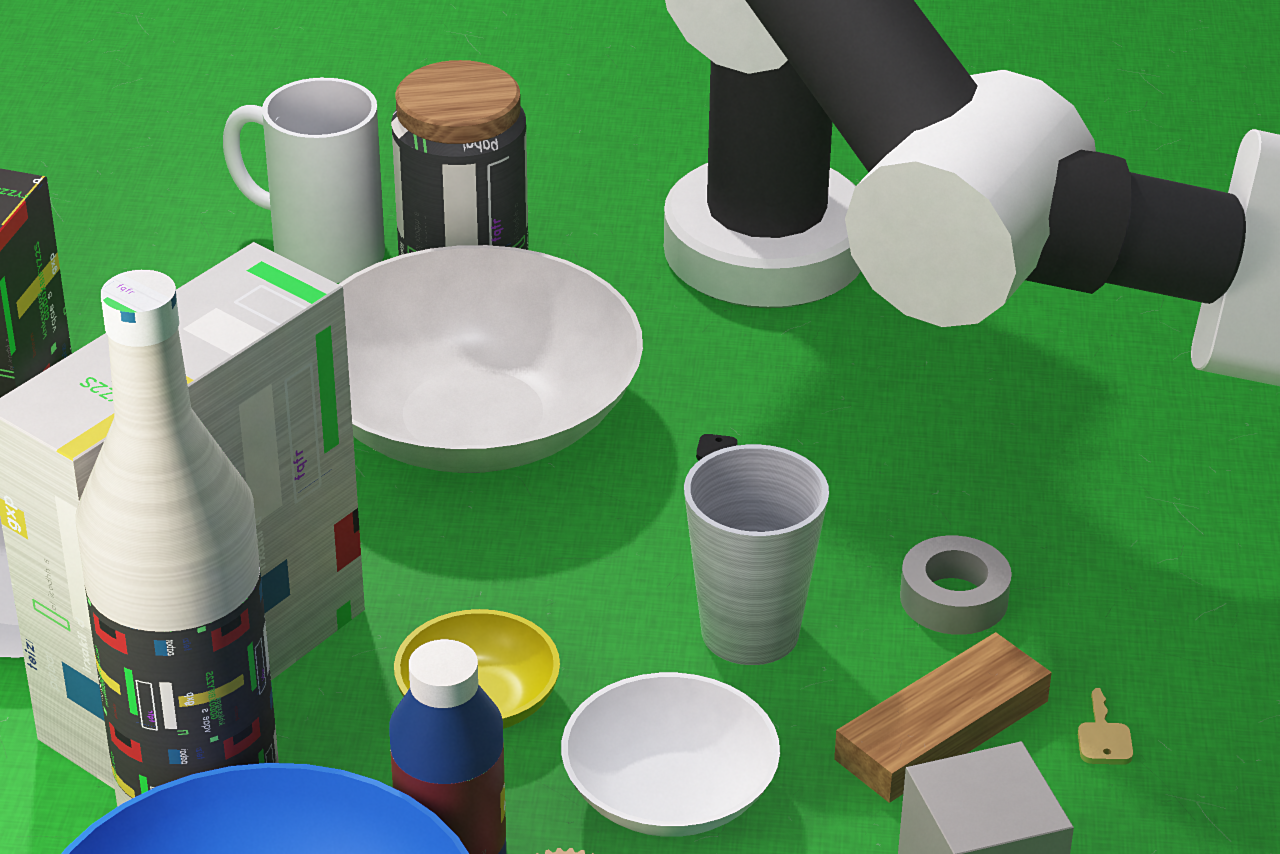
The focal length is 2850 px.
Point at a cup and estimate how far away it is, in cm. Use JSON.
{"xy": [749, 566], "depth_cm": 137.5}
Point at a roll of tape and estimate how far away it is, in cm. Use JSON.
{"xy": [951, 604], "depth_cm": 143.4}
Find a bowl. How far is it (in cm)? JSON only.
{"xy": [670, 753], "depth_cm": 137.0}
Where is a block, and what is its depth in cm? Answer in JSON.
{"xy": [942, 714], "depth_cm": 137.0}
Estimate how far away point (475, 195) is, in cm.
162.9
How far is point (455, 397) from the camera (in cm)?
159.1
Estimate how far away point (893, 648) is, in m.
1.44
